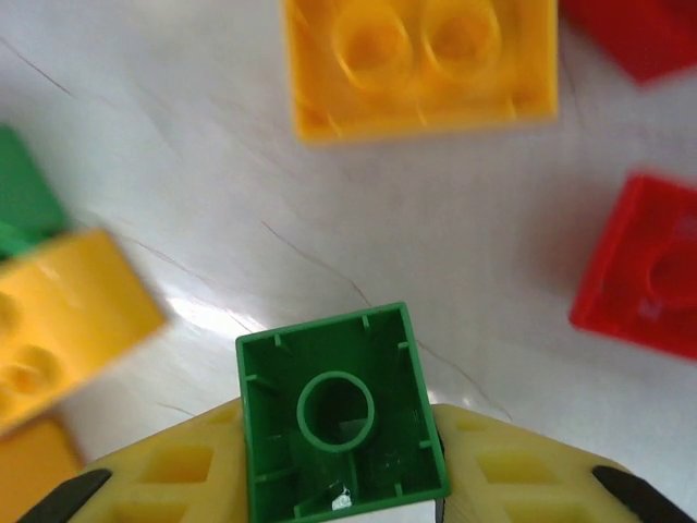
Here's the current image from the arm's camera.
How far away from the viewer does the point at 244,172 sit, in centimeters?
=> Close to 11 cm.
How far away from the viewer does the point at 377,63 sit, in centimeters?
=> Close to 8 cm.
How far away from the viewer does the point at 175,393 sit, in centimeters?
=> Close to 12 cm.
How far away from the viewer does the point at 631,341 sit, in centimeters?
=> Close to 8 cm.
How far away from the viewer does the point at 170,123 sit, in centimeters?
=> Close to 11 cm.
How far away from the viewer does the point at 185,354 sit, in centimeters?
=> Close to 12 cm.
